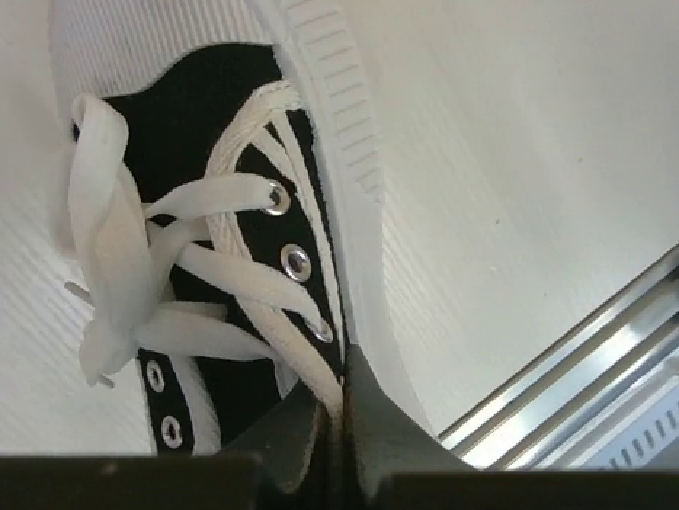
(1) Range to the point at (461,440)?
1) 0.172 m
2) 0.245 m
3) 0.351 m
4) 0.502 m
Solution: 3) 0.351 m
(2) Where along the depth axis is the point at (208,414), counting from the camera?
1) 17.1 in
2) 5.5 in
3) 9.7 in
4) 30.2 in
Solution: 2) 5.5 in
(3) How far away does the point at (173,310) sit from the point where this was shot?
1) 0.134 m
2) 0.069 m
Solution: 1) 0.134 m
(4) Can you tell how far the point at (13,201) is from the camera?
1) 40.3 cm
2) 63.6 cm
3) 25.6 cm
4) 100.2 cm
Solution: 3) 25.6 cm
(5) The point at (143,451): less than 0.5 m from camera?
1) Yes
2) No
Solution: 1) Yes
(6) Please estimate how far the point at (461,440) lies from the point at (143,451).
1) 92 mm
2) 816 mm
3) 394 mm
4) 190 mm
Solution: 4) 190 mm
